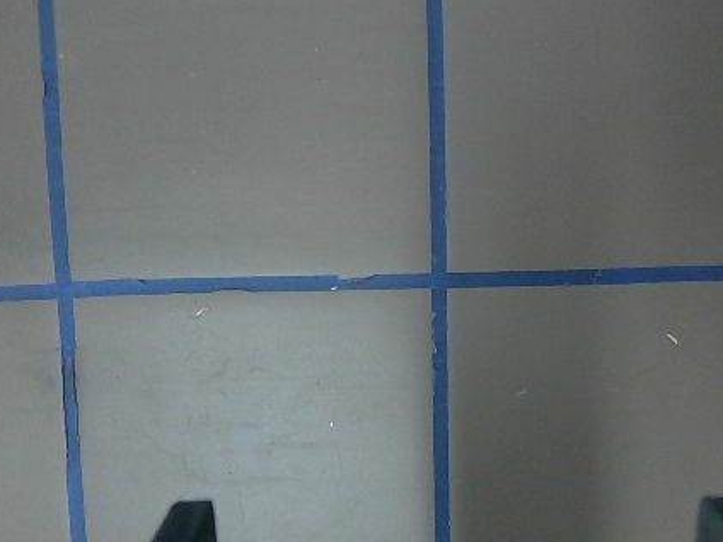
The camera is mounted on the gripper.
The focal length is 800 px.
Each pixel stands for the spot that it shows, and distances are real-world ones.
How distant is point (546, 459) from point (86, 397)? Tell me briefly.
Around 301 mm, point to point.
Is point (449, 324) in excess of 390 mm from the lens? Return a boolean.
true
depth from camera for point (263, 103)
Tell me briefly.
Roughly 507 mm from the viewpoint.
If I'm looking through this camera, how far away is point (546, 459)? Tell me briefly.
It's about 504 mm away.
How far off is point (705, 227) from point (659, 336)? Tell me briefly.
Roughly 74 mm.
